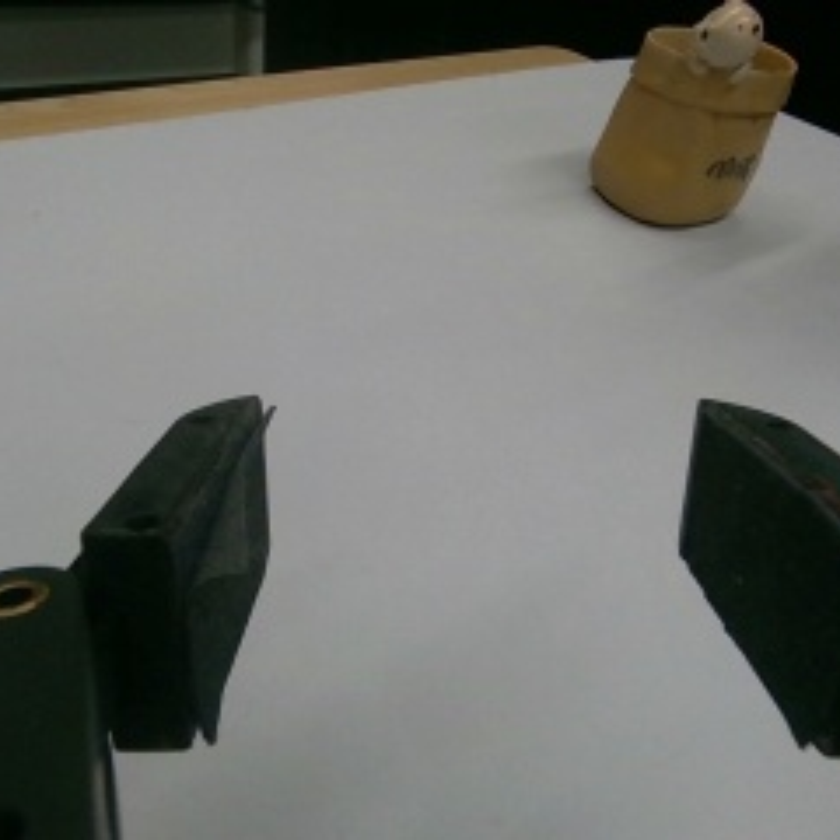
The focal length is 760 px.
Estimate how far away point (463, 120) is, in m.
0.471
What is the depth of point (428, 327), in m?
0.297
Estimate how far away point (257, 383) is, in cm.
25.7
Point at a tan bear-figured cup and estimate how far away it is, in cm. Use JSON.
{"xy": [677, 152], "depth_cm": 36.3}
